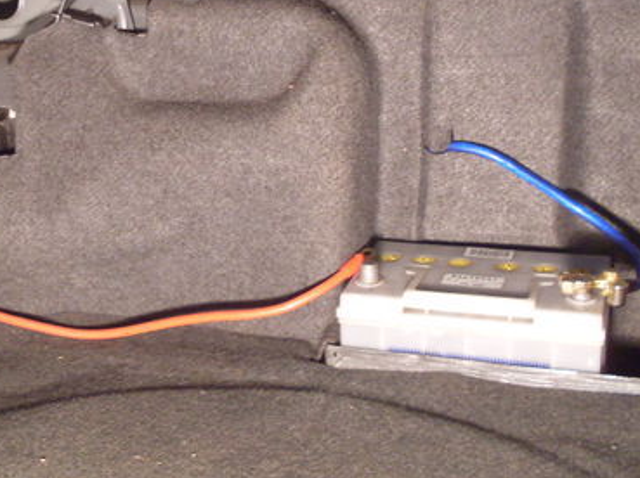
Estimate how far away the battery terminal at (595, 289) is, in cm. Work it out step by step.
Edge pixels: (559, 283), (628, 290)
Real size ≈ 7.6 cm
Apparent size = √((628 - 559)² + (290 - 283)²) = 69 px
Focal length ≈ 1220 px
Depth = focal length · real size / apparent size = 1220 · 7.6 / 69 = 134.4 cm
